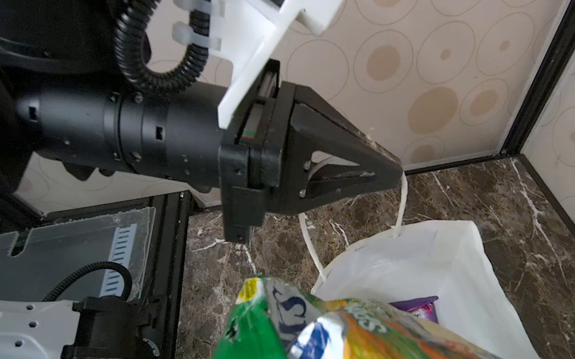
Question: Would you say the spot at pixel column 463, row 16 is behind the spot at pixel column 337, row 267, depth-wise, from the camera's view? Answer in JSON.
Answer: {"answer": true}

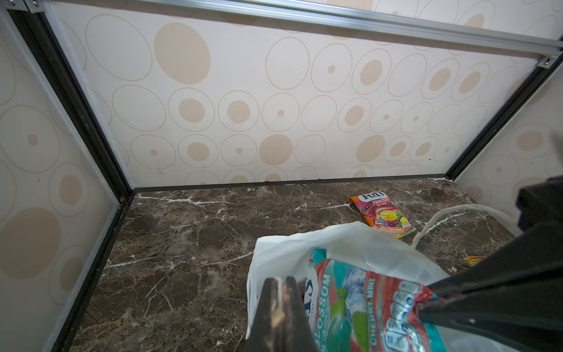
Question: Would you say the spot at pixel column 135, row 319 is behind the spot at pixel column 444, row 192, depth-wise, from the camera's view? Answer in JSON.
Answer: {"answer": false}

